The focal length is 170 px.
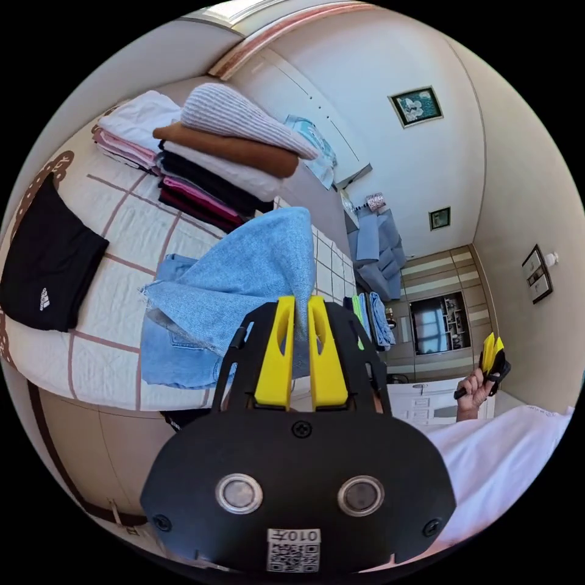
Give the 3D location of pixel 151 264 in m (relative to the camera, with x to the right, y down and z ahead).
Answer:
(-0.417, -0.101, 0.390)

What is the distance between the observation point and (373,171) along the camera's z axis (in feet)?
6.791

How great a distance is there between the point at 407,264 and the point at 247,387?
563.3 centimetres

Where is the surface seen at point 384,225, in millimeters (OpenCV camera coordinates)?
(1694, -1368, 2791)

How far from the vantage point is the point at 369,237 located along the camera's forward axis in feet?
8.467

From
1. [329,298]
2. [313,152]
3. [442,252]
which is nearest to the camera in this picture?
[313,152]

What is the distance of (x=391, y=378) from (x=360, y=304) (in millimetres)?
2740

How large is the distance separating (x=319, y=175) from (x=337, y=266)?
119.3cm

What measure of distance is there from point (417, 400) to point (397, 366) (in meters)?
2.260

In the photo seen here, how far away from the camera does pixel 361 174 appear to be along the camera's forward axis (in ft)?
7.033

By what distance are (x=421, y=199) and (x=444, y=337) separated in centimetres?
337.0

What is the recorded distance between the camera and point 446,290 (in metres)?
3.495

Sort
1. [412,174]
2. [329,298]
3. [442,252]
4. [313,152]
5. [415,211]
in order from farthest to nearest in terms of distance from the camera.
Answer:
[442,252], [415,211], [412,174], [329,298], [313,152]

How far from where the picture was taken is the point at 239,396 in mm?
61

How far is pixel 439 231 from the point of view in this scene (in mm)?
3052

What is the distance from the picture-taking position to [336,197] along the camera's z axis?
1977 millimetres

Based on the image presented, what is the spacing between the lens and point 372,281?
10.676 ft

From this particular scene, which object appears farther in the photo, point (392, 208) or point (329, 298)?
point (392, 208)

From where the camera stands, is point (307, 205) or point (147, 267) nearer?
point (147, 267)

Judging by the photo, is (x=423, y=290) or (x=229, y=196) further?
(x=423, y=290)

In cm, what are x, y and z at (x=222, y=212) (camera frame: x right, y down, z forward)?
(-25.0, -30.0, 52.1)

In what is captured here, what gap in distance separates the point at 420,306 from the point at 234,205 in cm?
507.1

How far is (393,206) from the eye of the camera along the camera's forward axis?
8.704 feet
